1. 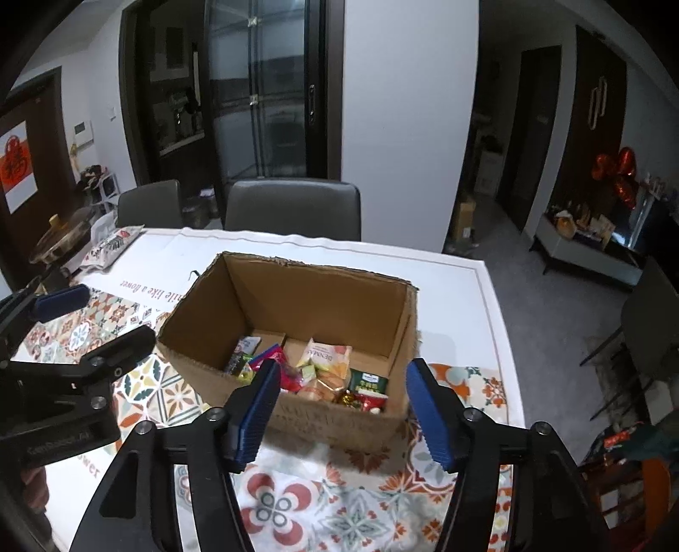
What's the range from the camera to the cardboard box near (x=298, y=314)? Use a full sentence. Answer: As far as I can tell, the cardboard box near (x=298, y=314) is 33.8 cm from the camera.
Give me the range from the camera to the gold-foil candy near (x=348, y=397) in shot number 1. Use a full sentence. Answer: The distance between the lens and the gold-foil candy near (x=348, y=397) in shot number 1 is 27.9 cm.
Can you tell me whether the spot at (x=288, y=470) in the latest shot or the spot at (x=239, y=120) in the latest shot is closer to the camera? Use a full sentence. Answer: When the spot at (x=288, y=470) in the latest shot and the spot at (x=239, y=120) in the latest shot are compared by distance to the camera, the closer is the spot at (x=288, y=470) in the latest shot.
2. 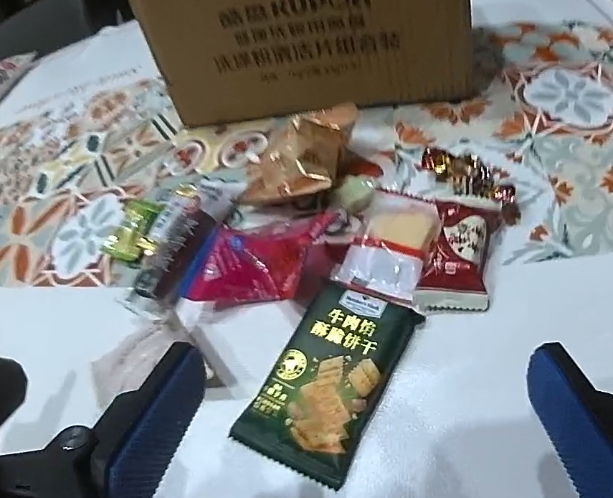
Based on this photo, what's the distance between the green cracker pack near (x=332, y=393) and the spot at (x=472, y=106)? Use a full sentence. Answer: The Euclidean distance from the green cracker pack near (x=332, y=393) to the spot at (x=472, y=106) measures 22.1 cm.
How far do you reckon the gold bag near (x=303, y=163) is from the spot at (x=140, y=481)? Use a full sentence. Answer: Taking depth into account, the gold bag near (x=303, y=163) and the spot at (x=140, y=481) are 18.5 cm apart.
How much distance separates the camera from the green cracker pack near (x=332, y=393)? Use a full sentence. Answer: In this image, the depth of the green cracker pack near (x=332, y=393) is roughly 17.3 cm.
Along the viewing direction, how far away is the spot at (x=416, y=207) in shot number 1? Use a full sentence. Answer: The distance between the lens and the spot at (x=416, y=207) in shot number 1 is 126.1 cm.
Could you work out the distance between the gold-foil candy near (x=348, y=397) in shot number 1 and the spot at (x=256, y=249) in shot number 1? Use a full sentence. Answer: The gold-foil candy near (x=348, y=397) in shot number 1 and the spot at (x=256, y=249) in shot number 1 are 41.2 cm apart.
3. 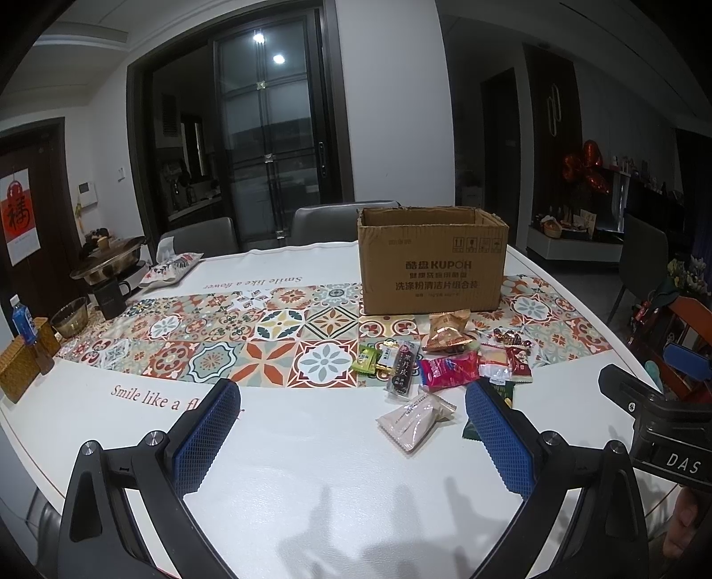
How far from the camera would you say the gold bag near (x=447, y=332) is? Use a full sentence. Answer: The gold bag near (x=447, y=332) sits 34.4 cm from the camera.
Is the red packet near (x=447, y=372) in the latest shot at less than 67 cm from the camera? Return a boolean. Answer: True
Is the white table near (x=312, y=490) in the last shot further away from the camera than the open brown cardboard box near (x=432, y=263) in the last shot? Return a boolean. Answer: False
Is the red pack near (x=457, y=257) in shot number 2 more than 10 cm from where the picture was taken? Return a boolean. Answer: True
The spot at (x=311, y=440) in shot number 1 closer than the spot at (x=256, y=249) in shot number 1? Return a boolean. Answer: True
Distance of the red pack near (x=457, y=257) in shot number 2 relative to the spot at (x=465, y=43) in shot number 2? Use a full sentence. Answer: As the crow flies, the spot at (x=465, y=43) in shot number 2 to the red pack near (x=457, y=257) in shot number 2 is 15.5 cm.
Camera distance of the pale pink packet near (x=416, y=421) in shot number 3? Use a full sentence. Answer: The picture puts the pale pink packet near (x=416, y=421) in shot number 3 at a depth of 24.3 cm.
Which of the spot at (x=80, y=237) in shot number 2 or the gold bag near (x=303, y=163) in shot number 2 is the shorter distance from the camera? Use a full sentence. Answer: Comparing the spot at (x=80, y=237) in shot number 2 and the gold bag near (x=303, y=163) in shot number 2, the smaller distance from the camera belongs to the gold bag near (x=303, y=163) in shot number 2.
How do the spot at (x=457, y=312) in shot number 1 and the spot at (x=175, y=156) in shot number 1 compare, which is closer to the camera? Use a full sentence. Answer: Weighing the spot at (x=457, y=312) in shot number 1 against the spot at (x=175, y=156) in shot number 1 for camera distance, the nearer is the spot at (x=457, y=312) in shot number 1.
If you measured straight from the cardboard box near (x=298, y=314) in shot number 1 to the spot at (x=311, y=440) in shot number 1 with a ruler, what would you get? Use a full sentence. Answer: The distance of the cardboard box near (x=298, y=314) in shot number 1 from the spot at (x=311, y=440) in shot number 1 is about 16.1 cm.
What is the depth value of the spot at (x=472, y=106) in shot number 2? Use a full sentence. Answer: The picture puts the spot at (x=472, y=106) in shot number 2 at a depth of 28.4 cm.
